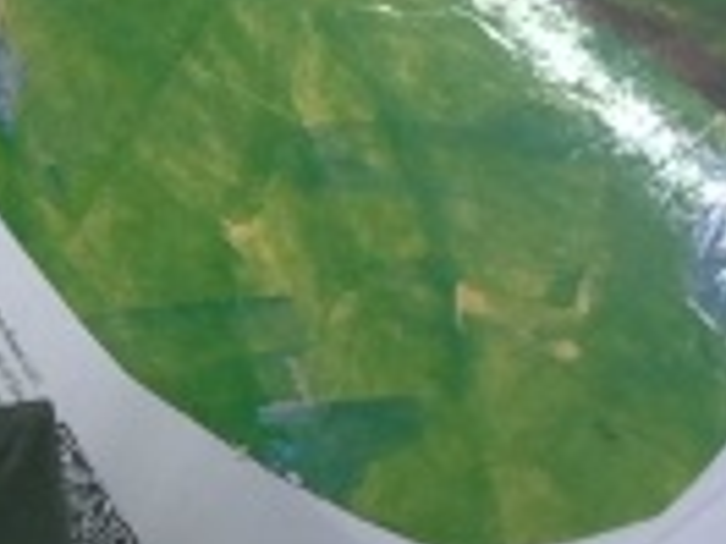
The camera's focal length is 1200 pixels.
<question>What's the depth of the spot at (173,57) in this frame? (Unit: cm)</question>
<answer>11.7 centimetres</answer>
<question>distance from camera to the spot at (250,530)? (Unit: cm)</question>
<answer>9.5 centimetres</answer>
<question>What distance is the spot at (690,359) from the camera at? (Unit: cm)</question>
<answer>9.0 centimetres</answer>
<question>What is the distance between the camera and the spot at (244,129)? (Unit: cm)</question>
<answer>11.1 centimetres</answer>
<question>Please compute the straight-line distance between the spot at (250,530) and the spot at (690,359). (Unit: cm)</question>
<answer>3.7 centimetres</answer>
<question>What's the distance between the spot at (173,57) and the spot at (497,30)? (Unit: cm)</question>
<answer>3.1 centimetres</answer>
